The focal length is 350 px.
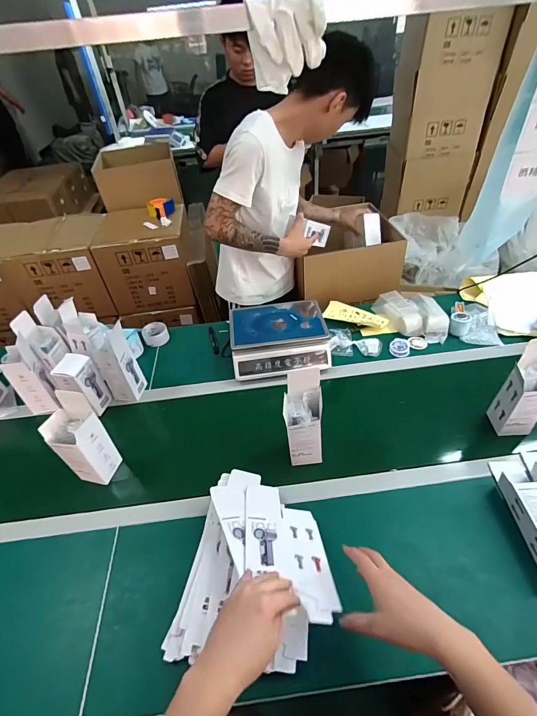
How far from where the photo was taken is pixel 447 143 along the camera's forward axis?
1.97m

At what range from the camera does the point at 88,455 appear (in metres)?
0.75

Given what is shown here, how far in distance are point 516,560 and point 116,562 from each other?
77.2 centimetres

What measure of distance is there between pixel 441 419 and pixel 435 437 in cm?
6.8

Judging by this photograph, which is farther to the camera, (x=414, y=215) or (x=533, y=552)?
(x=414, y=215)

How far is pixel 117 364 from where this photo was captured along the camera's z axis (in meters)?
0.91

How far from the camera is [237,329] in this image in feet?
3.38

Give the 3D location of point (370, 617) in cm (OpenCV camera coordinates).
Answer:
(13.2, 33.4, 45.0)

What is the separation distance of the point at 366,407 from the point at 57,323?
3.337 feet

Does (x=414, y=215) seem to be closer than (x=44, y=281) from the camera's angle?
No

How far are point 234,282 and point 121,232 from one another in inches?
26.40

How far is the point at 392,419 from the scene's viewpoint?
1181 millimetres

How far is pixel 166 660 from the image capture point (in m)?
0.58

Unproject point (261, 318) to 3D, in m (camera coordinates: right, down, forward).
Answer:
(-0.022, -0.119, 1.065)

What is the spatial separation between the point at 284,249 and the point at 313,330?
0.878 feet

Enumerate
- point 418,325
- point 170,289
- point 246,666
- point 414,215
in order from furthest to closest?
1. point 414,215
2. point 170,289
3. point 418,325
4. point 246,666

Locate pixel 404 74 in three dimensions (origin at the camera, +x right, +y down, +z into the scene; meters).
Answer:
(0.734, -1.527, 1.886)

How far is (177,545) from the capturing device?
73.1 cm

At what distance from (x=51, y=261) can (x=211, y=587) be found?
4.798 ft

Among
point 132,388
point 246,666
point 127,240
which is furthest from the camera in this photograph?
point 127,240

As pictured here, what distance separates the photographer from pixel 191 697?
365mm

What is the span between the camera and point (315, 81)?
92.7cm

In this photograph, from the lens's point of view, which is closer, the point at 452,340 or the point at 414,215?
the point at 452,340
